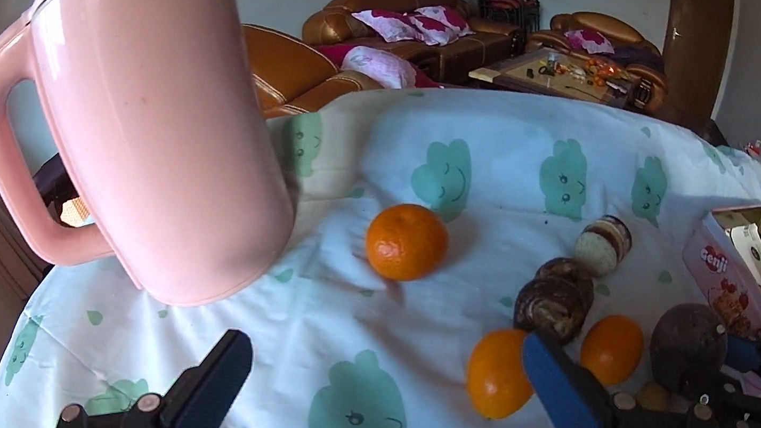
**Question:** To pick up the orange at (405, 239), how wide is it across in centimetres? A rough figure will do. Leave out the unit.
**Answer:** 5

